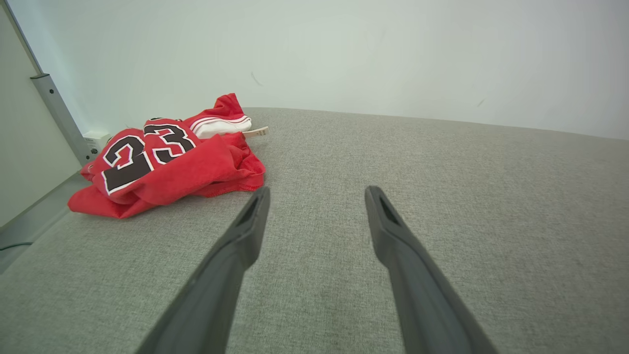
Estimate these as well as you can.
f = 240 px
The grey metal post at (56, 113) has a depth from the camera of 62.2 cm.
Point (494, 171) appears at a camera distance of 26.8 cm.
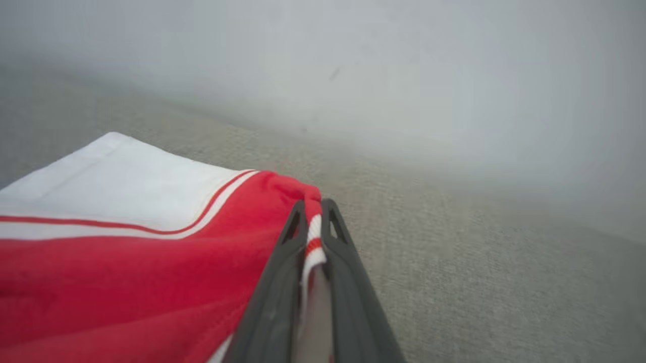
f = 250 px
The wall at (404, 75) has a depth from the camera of 23.2 cm.
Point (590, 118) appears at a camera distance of 22.8 cm.
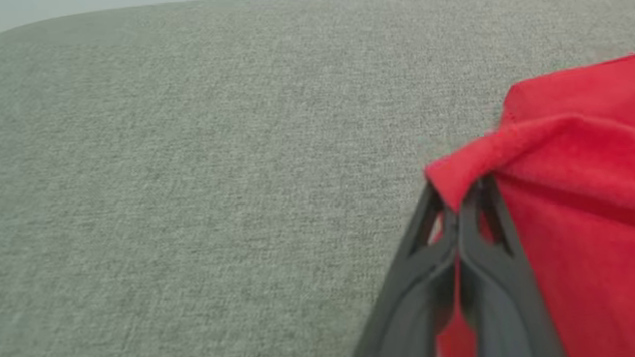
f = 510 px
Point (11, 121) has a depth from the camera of 25.4 cm.
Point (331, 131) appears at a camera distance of 20.2 cm.
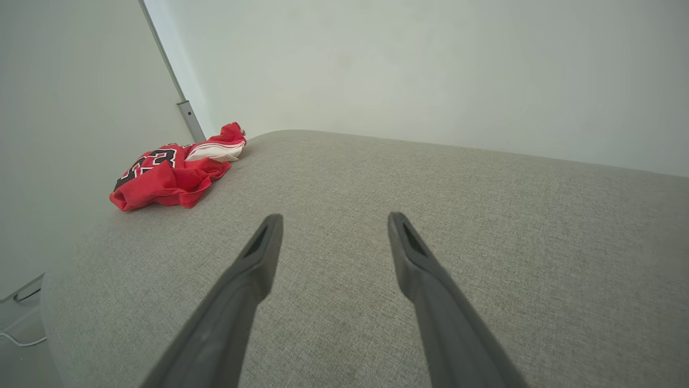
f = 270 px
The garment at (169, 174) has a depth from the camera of 32.7 cm.
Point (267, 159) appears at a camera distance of 42.1 cm.
